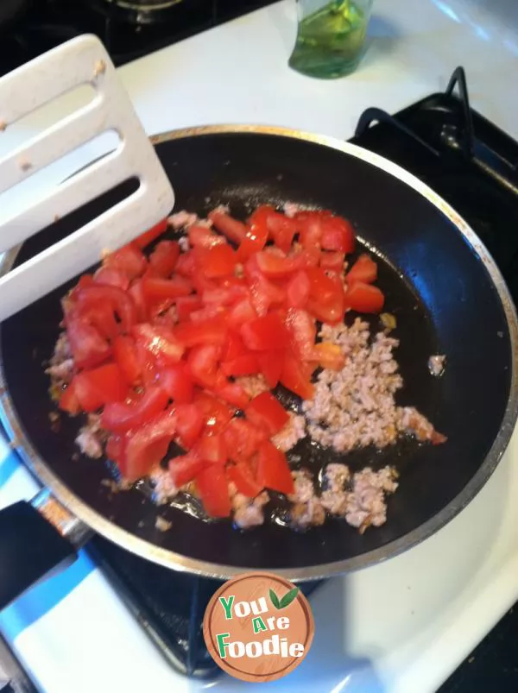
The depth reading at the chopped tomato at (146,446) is 477 mm.
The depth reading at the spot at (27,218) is 424 mm.
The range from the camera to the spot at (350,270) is 562 mm.
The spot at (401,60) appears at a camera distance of 662 mm.
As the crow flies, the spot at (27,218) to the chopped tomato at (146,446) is 130 mm.
